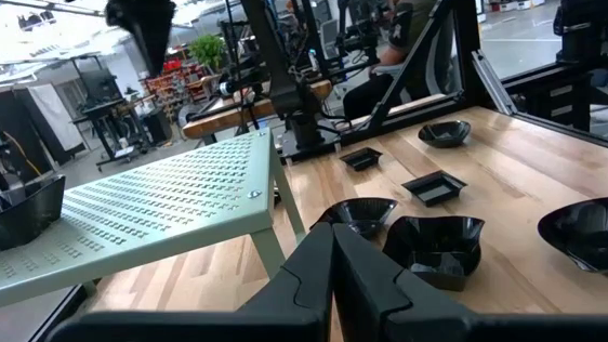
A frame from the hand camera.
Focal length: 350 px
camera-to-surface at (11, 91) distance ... 142.6 inches
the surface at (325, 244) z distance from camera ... 3.4 inches
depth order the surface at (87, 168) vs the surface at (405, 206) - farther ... the surface at (87, 168)
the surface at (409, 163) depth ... 24.8 inches
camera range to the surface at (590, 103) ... 30.1 inches
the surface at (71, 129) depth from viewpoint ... 164.9 inches
